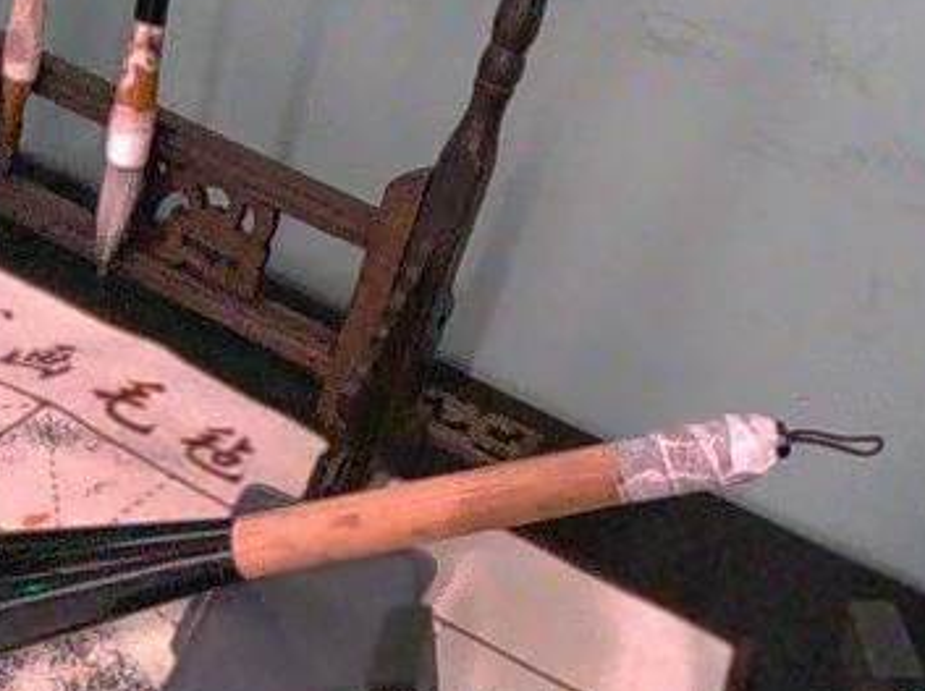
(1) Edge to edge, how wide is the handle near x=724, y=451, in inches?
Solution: 0.5 in
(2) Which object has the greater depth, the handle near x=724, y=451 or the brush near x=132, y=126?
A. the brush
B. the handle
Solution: A.
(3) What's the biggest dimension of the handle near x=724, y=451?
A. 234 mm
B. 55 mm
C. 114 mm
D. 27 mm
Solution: C.
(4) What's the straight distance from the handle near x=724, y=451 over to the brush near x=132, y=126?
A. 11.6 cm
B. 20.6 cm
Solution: B.
